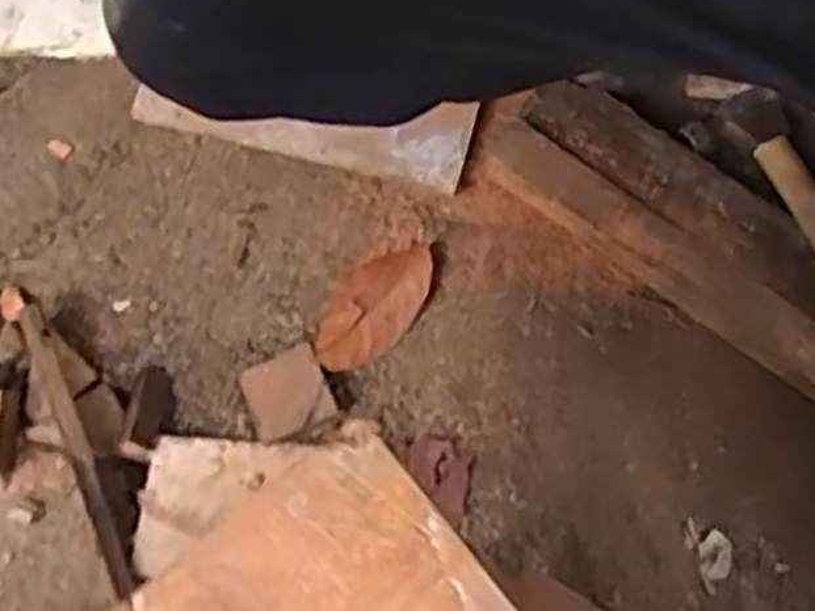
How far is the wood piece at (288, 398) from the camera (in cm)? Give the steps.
Edge pixels: (248, 411), (324, 378)
True size: about 6.4 cm
Size in the image = sqrt((324 - 248)^2 + (411 - 378)^2) = 83 px
Focal length: about 1040 px
Distance from the camera = focal length * true size / size in the image = 1040 * 6.4 / 83 = 80.2 cm
